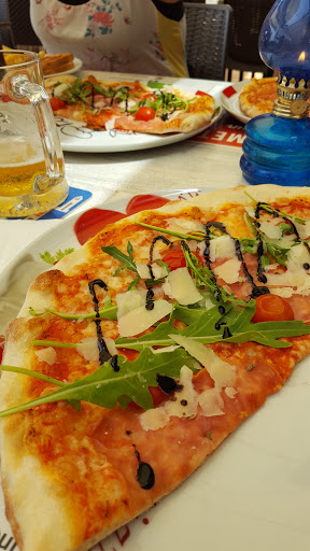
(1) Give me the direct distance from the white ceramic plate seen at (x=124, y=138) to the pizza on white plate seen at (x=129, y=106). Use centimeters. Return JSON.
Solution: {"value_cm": 12.5}
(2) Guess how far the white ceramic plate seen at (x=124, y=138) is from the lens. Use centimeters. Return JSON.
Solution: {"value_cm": 82.8}
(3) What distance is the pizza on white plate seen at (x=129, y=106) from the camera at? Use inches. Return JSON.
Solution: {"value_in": 36.7}
